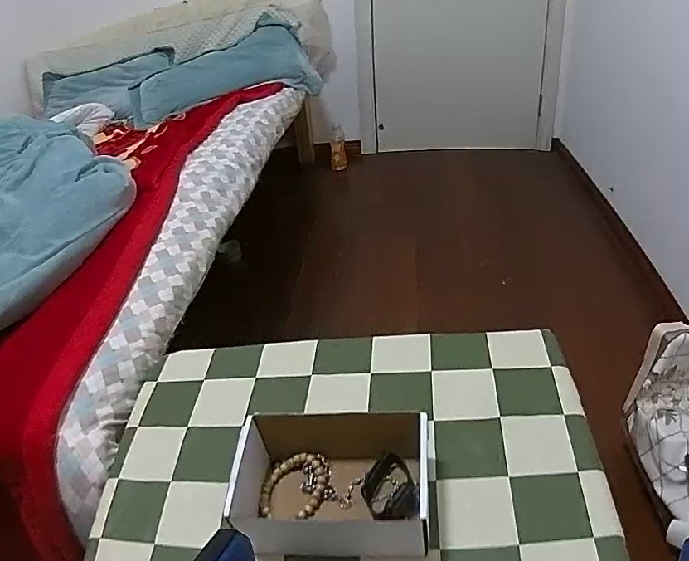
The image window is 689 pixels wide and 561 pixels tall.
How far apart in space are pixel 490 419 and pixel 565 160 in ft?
6.694

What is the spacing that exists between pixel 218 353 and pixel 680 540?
75.8cm

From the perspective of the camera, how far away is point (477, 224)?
6.011 ft

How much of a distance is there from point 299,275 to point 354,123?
108.1cm

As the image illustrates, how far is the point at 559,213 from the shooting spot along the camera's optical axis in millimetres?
1857

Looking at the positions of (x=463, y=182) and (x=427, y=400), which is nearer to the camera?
(x=427, y=400)

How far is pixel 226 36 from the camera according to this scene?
211.5 cm

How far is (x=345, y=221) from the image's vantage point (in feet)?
6.410

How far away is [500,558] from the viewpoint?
403 mm

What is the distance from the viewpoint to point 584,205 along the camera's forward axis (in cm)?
190.6

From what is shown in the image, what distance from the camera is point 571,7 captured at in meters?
1.964

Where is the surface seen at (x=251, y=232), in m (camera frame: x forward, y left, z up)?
(1.983, 0.366, 0.192)

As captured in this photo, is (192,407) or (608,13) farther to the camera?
(608,13)

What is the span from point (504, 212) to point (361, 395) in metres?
1.472

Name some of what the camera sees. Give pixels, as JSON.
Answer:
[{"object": "thin silvery chain", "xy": [346, 500]}]

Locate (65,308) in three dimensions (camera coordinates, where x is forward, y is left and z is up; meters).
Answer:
(0.788, 0.485, -0.021)

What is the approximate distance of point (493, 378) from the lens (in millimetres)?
594

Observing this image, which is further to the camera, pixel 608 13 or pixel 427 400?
pixel 608 13
